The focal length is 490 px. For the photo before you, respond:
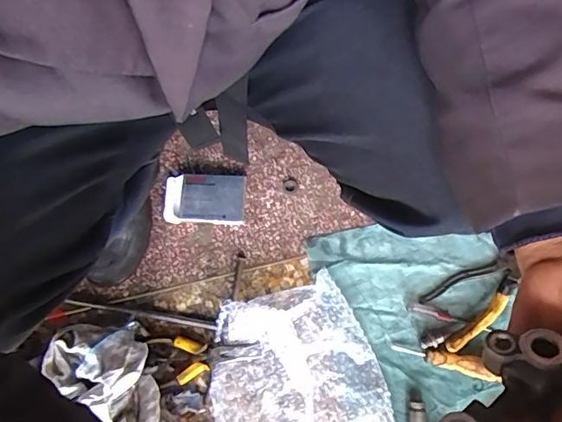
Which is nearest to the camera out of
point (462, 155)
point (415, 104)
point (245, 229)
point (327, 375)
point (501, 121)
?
point (501, 121)

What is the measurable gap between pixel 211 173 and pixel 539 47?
515 millimetres

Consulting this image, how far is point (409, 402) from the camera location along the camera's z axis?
599 mm

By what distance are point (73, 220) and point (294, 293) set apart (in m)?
0.353

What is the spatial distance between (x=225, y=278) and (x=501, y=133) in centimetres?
47.0

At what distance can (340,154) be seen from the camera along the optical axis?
38.3 cm

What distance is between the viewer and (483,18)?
10.60 inches

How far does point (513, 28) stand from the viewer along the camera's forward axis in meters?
0.258

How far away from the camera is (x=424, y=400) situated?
0.607m

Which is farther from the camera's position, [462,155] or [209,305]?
[209,305]

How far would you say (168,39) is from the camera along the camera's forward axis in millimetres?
251

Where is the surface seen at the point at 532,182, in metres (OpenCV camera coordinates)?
(0.121, -0.014, 0.235)

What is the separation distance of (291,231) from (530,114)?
0.458m

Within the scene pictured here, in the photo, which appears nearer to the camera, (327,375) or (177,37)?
(177,37)

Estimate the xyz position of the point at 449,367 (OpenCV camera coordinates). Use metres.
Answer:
(0.209, 0.195, 0.608)

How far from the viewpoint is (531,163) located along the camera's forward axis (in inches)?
9.32

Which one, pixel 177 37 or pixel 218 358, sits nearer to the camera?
pixel 177 37

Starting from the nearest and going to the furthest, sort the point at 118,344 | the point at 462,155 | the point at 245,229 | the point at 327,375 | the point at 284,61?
the point at 462,155
the point at 284,61
the point at 118,344
the point at 327,375
the point at 245,229

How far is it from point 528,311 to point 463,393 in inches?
17.32

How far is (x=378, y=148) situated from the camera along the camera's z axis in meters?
0.347

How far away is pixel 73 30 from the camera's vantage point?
220 mm

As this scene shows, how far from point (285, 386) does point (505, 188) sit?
1.435 ft

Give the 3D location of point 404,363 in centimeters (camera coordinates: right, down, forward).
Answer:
(15.8, 19.5, 62.5)
